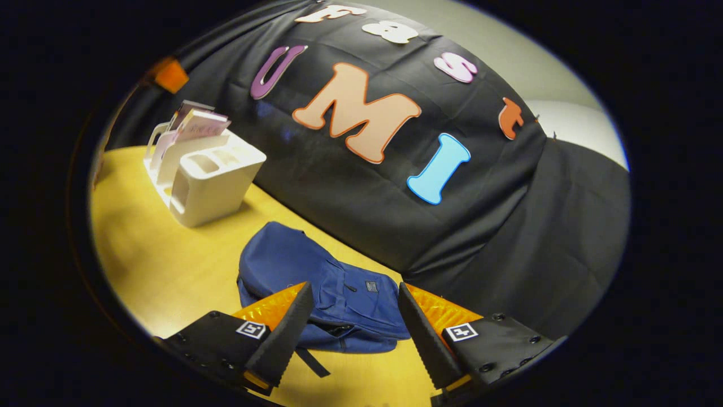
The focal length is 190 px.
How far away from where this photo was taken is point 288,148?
599 mm

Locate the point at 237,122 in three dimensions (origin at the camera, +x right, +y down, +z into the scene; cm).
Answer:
(-52.3, -40.7, 53.7)

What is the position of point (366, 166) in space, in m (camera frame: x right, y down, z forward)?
(0.014, -0.168, 0.620)

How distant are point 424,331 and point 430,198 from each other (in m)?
0.630

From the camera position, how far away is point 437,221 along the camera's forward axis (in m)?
0.672

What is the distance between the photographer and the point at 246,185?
384 mm

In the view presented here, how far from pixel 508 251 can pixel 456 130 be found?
65.3 cm

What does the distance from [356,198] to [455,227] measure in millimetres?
435

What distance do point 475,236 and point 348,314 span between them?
2.268ft

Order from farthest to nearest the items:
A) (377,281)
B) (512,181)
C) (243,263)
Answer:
(512,181)
(377,281)
(243,263)

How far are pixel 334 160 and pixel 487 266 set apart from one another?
2.854 feet

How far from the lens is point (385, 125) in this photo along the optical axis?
0.556 meters

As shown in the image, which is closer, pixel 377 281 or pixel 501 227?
pixel 377 281

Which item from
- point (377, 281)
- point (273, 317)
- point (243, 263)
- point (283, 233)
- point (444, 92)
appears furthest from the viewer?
point (444, 92)

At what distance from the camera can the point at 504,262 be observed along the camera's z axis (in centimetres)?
61.5

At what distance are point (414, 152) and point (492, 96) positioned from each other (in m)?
0.541

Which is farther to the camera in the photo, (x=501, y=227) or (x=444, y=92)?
(x=501, y=227)

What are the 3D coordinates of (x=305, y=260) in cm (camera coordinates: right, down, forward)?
(-11.9, 12.2, 35.2)

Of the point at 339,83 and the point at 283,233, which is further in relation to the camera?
the point at 339,83

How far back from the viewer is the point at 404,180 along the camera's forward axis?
0.633 m

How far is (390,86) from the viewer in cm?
49.7

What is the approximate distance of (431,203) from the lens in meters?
0.657

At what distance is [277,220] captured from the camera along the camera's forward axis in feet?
1.755
